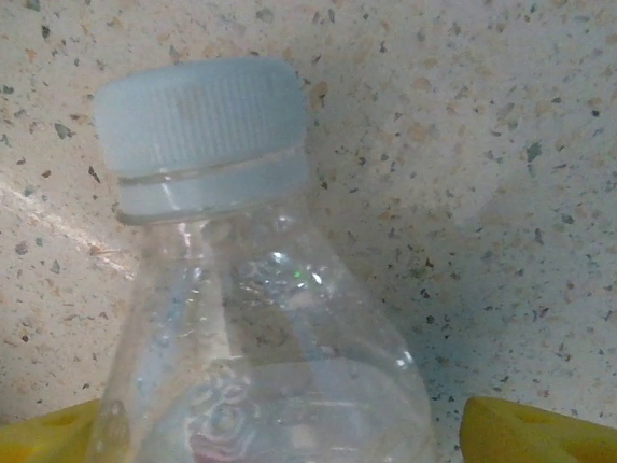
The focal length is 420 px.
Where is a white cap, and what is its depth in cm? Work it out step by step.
Pixel: (202, 135)
Edge pixels: (191, 62), (216, 210)
Apparent span = √((216 − 191)² + (210 − 62)²) = 150 px
Physical span ≈ 2.3 cm
Depth = focal length × physical span ÷ apparent span = 420 × 2.3 ÷ 150 = 6.4 cm
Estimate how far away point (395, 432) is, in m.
0.080
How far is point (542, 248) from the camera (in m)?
0.104
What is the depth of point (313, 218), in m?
0.104
